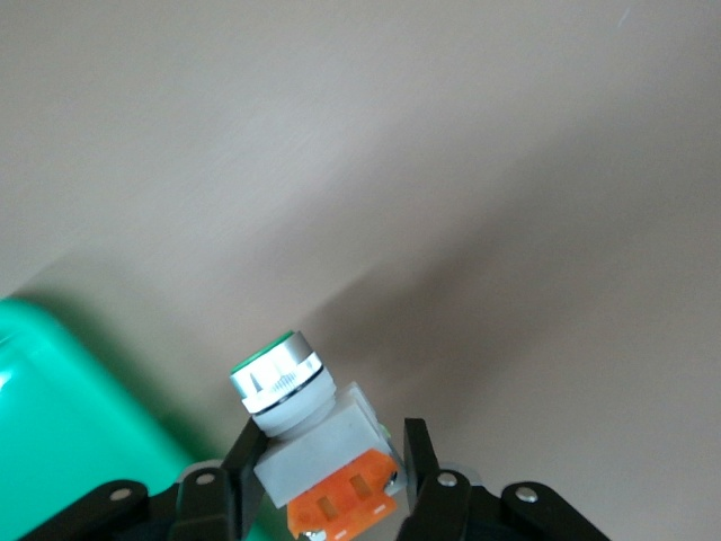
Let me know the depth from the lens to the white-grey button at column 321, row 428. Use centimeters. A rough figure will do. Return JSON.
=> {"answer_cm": 13}
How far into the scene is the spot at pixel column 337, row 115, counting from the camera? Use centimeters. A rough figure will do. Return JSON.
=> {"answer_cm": 22}
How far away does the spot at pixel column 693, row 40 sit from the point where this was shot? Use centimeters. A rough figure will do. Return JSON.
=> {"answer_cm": 23}
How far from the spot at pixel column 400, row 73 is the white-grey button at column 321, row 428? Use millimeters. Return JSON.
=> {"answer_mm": 176}
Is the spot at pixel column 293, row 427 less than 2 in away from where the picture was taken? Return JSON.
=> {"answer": false}
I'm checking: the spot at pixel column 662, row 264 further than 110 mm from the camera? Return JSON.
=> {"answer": true}
